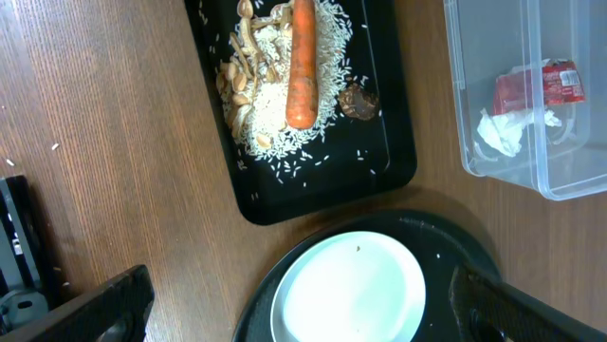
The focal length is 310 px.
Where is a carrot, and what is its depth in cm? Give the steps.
Position in the image: (303, 66)
Endpoints: (290, 64), (315, 64)
Span in pixels = 315 − 290 = 25 px
Real span ≈ 2.2 cm
Distance = focal length × real span ÷ span in pixels = 310 × 2.2 ÷ 25 = 27.3 cm
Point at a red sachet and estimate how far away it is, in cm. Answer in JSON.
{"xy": [563, 85], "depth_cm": 35.7}
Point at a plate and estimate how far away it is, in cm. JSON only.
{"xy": [351, 291], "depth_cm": 36.5}
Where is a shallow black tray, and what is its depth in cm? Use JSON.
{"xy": [313, 190], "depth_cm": 33.7}
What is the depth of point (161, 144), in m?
0.30
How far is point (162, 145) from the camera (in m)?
0.30
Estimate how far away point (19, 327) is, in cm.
27.0
